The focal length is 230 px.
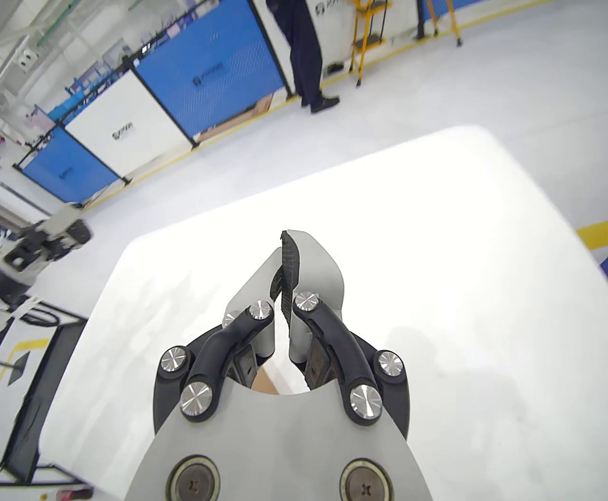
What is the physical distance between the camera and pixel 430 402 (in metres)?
0.229

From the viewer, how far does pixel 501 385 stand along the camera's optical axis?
20.9 centimetres

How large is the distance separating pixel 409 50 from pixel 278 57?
1338 mm

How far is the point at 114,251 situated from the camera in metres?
2.197

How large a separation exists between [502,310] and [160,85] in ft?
10.718

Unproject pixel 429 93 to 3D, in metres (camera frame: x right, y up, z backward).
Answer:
(1.030, 1.119, -1.589)

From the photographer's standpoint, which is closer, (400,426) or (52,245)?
(400,426)

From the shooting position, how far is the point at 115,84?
2316 millimetres

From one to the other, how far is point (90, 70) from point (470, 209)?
4249mm

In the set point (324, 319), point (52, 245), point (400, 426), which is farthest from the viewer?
point (52, 245)

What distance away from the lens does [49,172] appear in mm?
2815

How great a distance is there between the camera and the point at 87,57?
258.6 centimetres

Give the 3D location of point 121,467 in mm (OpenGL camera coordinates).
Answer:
(-267, -355, -333)

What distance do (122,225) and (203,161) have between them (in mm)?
1143

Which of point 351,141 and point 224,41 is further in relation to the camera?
point 224,41

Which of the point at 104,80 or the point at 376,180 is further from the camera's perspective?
the point at 104,80

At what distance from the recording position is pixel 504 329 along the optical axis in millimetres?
232

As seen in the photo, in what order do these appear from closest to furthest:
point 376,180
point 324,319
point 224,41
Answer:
point 324,319, point 376,180, point 224,41

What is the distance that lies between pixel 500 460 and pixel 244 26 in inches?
122.44

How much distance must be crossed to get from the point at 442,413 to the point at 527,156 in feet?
4.664

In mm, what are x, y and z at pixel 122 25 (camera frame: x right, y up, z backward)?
(-1931, 2547, -2413)

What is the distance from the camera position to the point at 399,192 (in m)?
0.394

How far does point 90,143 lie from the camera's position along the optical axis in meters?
2.672
